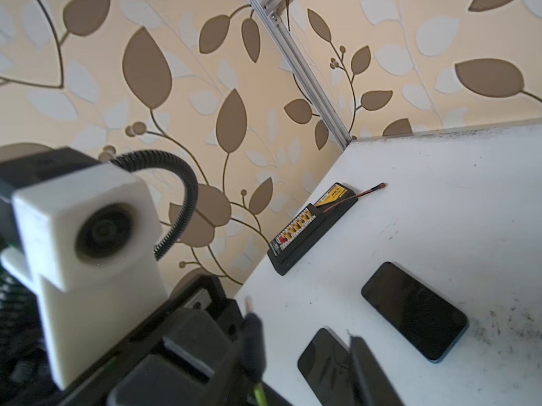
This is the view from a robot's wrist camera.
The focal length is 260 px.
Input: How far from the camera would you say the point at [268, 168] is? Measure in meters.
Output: 0.774 m
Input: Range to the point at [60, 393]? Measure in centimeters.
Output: 11.4 cm
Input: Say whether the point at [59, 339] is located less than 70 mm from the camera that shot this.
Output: Nope
